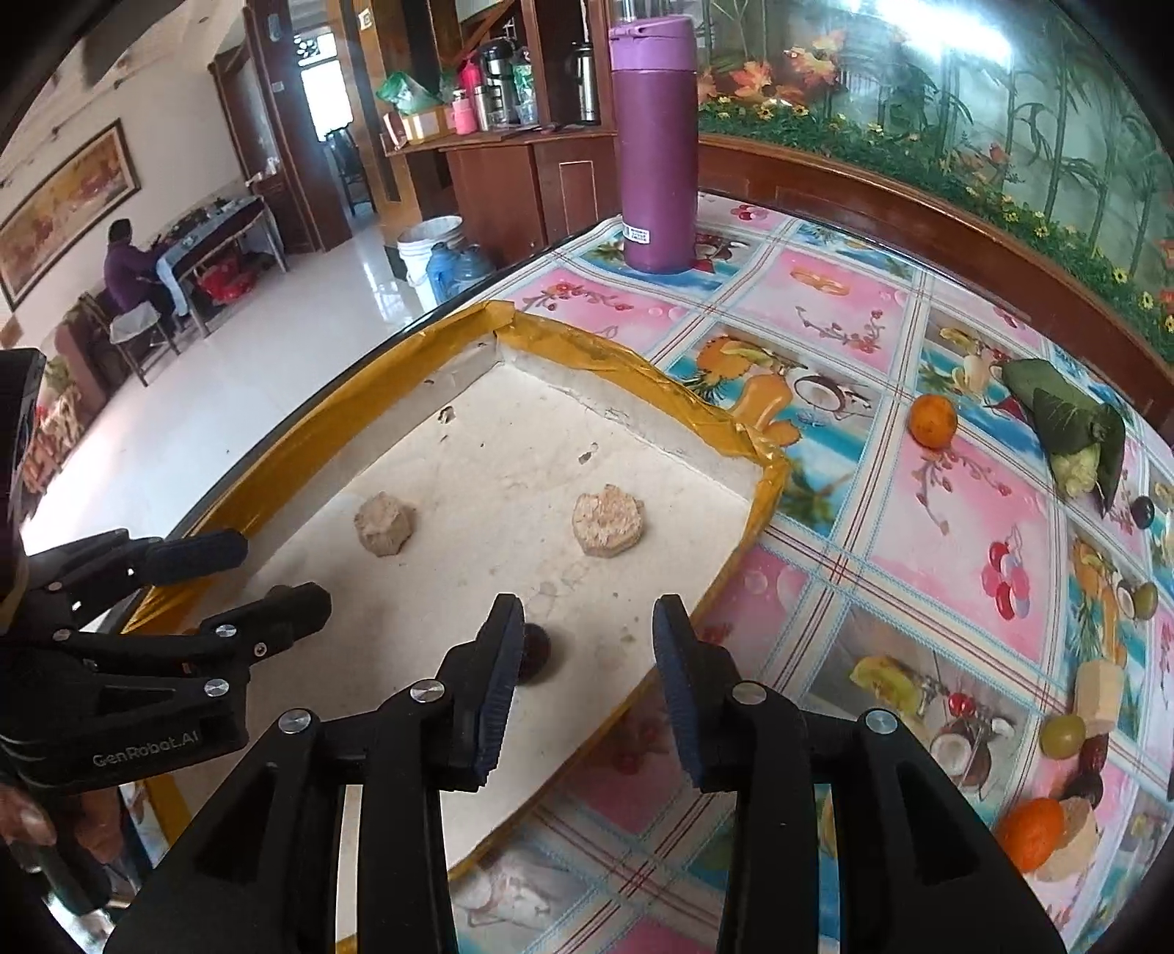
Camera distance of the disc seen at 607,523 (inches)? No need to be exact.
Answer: Depth: 7 inches.
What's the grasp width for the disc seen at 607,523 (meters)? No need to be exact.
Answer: Around 0.03 meters across.
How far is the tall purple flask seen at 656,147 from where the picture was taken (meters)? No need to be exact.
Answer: Roughly 0.25 meters.
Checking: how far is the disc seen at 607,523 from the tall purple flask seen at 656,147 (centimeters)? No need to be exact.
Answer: Around 27 centimeters.
